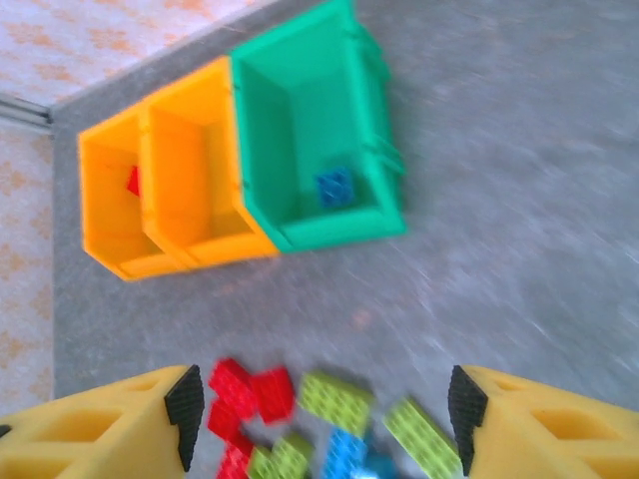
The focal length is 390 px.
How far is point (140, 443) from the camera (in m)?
0.06
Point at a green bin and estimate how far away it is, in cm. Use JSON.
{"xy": [301, 110], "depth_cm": 39.4}
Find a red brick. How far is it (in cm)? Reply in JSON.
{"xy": [133, 182], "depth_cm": 47.8}
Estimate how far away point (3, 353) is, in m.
0.62
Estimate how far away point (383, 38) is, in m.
0.36
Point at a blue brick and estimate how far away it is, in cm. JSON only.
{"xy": [335, 188], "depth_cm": 34.8}
